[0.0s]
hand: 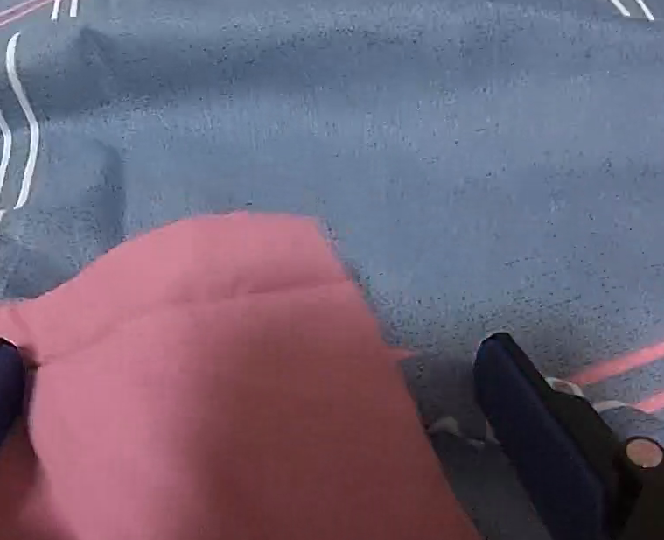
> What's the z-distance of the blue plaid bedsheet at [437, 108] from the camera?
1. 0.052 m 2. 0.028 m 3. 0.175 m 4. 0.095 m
3
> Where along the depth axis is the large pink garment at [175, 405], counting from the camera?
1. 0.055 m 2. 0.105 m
2
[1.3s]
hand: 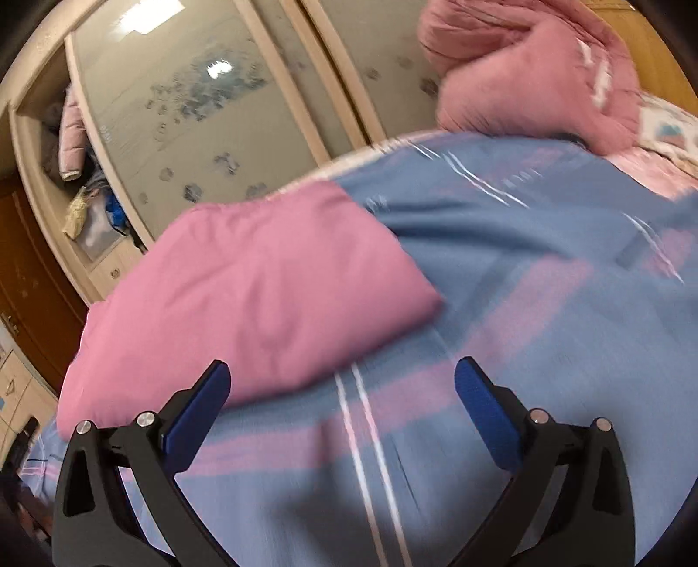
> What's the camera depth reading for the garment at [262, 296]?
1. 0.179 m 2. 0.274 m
1
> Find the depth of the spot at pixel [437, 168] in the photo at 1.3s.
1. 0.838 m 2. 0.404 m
2
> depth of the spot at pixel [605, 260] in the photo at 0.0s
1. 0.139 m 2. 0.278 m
1
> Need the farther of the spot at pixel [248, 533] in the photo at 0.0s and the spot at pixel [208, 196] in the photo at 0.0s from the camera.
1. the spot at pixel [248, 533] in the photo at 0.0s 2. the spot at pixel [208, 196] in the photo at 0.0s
2
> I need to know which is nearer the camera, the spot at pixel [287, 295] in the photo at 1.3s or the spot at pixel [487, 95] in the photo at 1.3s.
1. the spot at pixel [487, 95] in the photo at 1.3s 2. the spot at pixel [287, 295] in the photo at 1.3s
2
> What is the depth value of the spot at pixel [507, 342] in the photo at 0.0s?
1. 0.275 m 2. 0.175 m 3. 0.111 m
3
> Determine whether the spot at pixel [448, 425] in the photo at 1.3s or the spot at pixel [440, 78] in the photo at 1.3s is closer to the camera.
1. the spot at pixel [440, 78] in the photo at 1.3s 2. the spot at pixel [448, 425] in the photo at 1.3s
2
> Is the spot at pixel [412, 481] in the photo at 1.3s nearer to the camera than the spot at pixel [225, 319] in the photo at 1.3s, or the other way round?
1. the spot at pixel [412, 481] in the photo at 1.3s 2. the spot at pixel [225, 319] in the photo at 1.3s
1
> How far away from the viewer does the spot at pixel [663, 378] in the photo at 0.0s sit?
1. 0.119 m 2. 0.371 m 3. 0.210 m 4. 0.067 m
1
